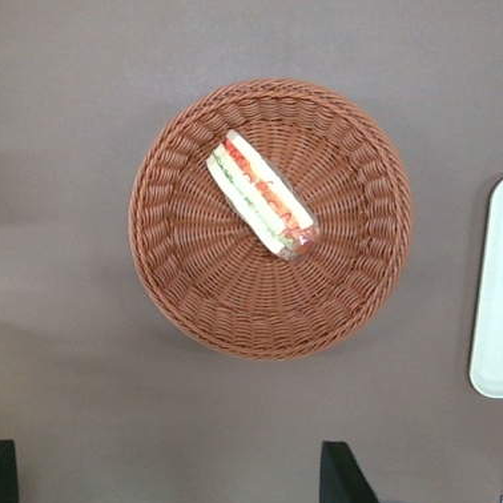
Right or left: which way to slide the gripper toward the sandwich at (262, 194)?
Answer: My answer: right.
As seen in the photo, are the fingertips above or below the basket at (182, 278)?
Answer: The fingertips appear below the basket at (182, 278) in the photo.
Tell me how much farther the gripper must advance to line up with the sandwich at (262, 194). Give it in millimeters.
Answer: About 340mm, forward only.
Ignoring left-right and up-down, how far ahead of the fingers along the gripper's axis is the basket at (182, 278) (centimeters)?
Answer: About 43.7cm along the axis.
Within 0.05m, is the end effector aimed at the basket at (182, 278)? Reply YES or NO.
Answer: YES
